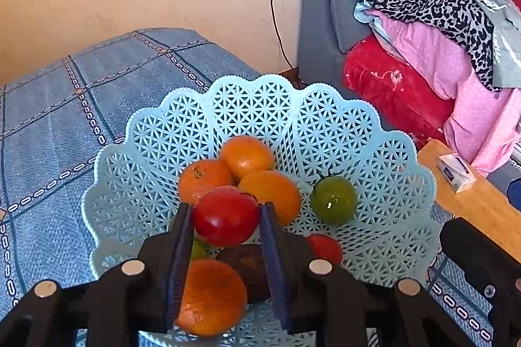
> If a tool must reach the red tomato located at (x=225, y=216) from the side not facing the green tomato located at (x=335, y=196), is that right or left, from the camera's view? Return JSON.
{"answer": "left"}
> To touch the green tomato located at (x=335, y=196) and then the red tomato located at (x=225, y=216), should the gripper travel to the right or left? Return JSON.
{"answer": "left"}
